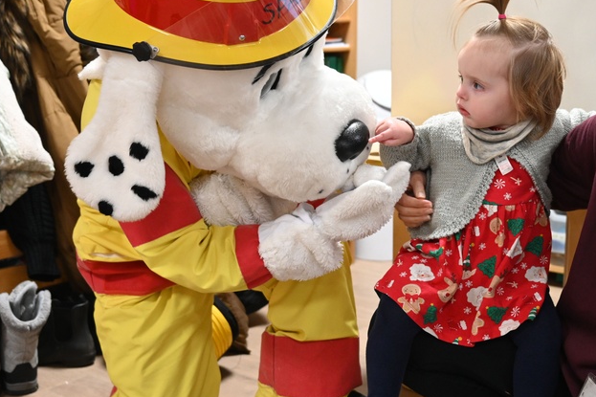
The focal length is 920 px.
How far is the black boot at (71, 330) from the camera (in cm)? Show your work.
Opposite edges: (65, 283), (65, 367)
Actual size: about 21.7 cm
Apparent size = 367 - 283 = 84 px
Depth = focal length * actual size / apparent size = 920 * 21.7 / 84 = 237.7 cm
